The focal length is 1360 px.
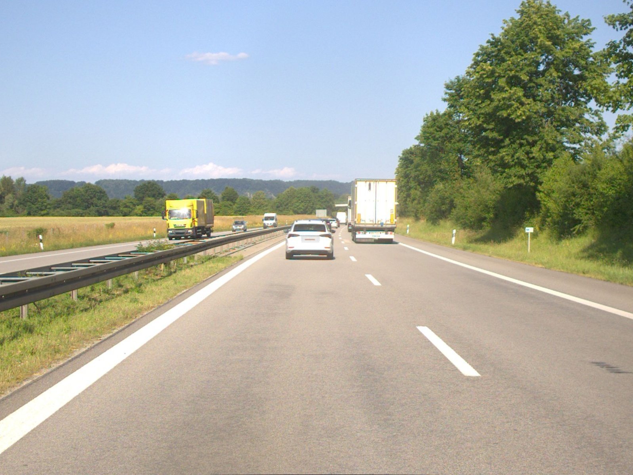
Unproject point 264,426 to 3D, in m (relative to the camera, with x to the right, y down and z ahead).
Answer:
(-0.38, 1.37, 9.89)

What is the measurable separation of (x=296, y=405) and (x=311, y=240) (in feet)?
121

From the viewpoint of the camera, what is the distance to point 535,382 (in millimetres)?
12772

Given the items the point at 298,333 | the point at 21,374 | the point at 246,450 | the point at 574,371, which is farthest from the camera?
the point at 298,333

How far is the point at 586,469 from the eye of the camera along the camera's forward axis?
8354mm

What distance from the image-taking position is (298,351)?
15341 millimetres

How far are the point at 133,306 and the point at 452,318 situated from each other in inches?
199

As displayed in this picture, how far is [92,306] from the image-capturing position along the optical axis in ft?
70.3

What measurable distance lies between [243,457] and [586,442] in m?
2.45

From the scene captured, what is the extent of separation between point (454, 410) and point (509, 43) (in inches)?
2524

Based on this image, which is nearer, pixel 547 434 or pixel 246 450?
pixel 246 450

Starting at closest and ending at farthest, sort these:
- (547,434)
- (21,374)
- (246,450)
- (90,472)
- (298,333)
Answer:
1. (90,472)
2. (246,450)
3. (547,434)
4. (21,374)
5. (298,333)

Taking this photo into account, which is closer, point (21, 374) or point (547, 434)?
point (547, 434)

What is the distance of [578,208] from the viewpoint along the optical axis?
58.7 m

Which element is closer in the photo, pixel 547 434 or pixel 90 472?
pixel 90 472

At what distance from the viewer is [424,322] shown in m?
19.6

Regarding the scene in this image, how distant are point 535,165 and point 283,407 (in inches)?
2521

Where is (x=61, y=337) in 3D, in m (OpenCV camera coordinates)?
(-2.98, 1.16, 15.81)

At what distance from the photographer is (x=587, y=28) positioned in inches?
2884

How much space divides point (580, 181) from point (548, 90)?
15.8m

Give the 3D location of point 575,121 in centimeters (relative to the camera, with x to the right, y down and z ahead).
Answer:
(1408, -627, 7372)

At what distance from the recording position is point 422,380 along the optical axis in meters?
12.8

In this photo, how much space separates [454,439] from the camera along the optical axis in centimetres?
941
